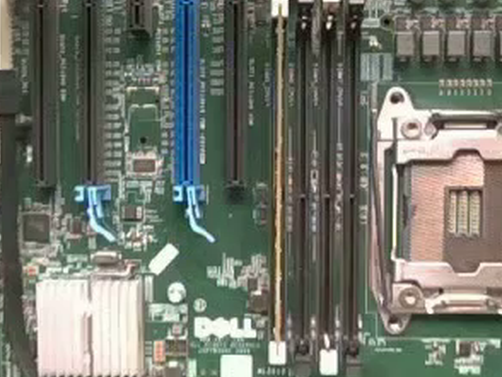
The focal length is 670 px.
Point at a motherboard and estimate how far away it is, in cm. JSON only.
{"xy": [315, 188], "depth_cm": 28.4}
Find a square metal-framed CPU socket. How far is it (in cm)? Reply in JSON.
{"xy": [466, 186], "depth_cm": 27.8}
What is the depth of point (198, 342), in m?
0.291
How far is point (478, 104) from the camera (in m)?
0.280
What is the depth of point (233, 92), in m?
0.276
